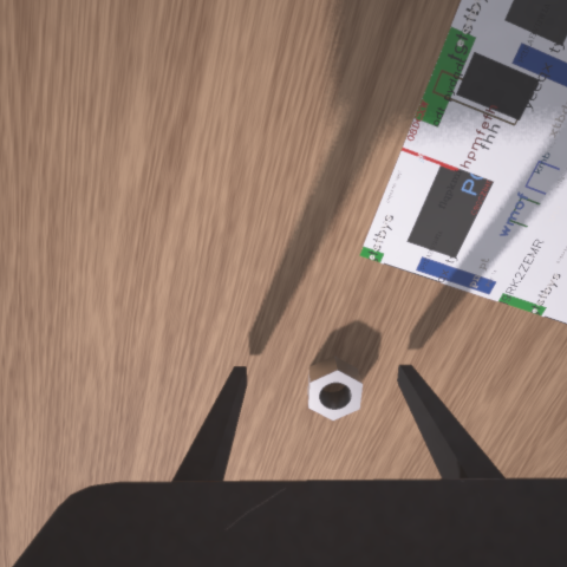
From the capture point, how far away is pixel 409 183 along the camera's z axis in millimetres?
129

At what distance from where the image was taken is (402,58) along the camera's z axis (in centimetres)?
11.5

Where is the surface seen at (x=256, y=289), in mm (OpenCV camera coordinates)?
(-13, 3, 147)

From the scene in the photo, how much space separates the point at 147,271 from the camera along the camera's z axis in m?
0.146

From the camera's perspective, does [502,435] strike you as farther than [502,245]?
Yes

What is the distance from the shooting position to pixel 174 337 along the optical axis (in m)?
0.156

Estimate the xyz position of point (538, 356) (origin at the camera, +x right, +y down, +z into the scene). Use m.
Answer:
(0.134, 0.038, 0.152)

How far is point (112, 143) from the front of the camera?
0.425ft

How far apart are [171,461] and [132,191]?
0.152 metres

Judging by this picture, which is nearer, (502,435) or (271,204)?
(271,204)

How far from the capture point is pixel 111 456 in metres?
0.182

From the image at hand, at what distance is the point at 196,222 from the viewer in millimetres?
138

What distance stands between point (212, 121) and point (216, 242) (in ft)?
0.163

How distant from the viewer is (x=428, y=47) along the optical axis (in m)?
0.114

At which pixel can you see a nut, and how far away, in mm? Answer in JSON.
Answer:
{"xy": [338, 398], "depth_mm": 157}

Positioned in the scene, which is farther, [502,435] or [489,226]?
[502,435]

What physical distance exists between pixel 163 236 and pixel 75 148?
0.158 feet

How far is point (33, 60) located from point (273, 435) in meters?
0.201
